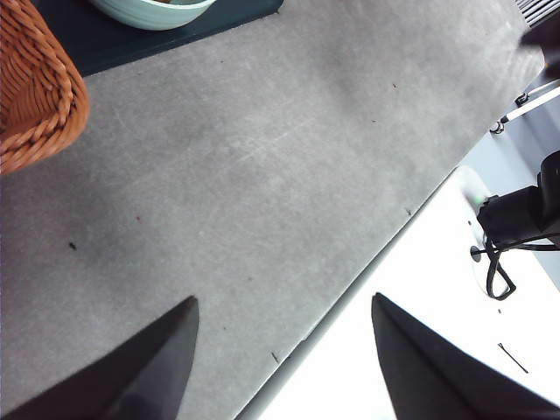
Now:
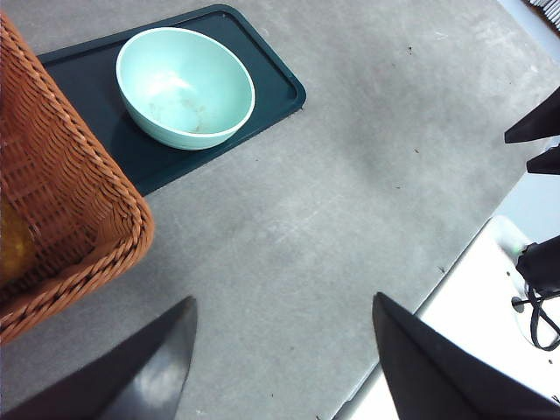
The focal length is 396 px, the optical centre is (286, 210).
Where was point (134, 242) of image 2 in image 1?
[60, 122]
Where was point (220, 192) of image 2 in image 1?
[175, 91]
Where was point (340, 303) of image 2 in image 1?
[305, 235]
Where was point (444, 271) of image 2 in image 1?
[410, 214]
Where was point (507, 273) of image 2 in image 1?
[469, 222]
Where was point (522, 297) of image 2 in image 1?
[480, 247]
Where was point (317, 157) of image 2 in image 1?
[291, 72]
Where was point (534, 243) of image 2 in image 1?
[495, 196]
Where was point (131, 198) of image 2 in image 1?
[59, 62]
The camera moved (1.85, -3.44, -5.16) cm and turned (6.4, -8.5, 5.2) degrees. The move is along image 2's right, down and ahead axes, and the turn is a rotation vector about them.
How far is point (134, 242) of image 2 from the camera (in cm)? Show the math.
Match in image 1: (60, 122)
Lens distortion: small
Without the rotation = (60, 122) rotated by (-6.4, 8.5, -5.2) degrees = (131, 188)
Disparity in y = 188 - 242 = -54 px
Pixels from centre = 188 - 210 = -22 px
Depth = (focal length × move down - pixels from centre × move ahead) / disparity = (396 × (-3.44) - (-22) × (-5.16)) / (-54) = (-1362.24 - 113.52) / (-54) = -1475.76 / (-54) = 27.3 cm
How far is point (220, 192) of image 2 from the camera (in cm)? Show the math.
Match in image 1: (175, 91)
Lens distortion: small
Without the rotation = (175, 91) rotated by (-6.4, 8.5, -5.2) degrees = (230, 148)
Disparity in y = 148 - 192 = -44 px
Pixels from centre = 148 - 210 = -62 px
Depth = (focal length × move down - pixels from centre × move ahead) / disparity = (396 × (-3.44) - (-62) × (-5.16)) / (-44) = (-1362.24 - 319.92) / (-44) = -1682.16 / (-44) = 38.2 cm
